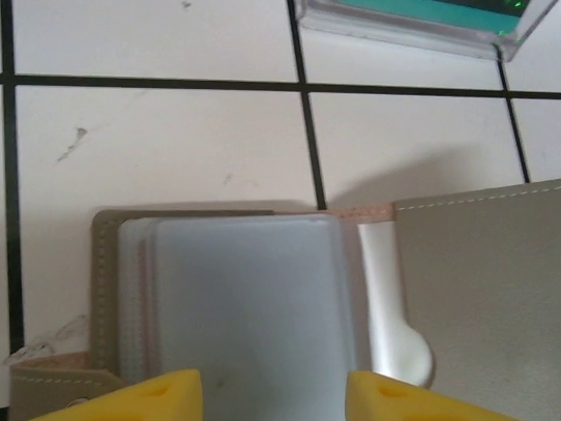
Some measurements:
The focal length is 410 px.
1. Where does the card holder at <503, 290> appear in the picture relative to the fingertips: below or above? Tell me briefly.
In the picture, the card holder at <503, 290> is above the fingertips.
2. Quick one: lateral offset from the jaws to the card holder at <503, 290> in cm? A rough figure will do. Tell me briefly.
7 cm right, approximately.
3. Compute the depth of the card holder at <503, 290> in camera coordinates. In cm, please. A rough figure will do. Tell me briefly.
Roughly 13 cm from the viewpoint.
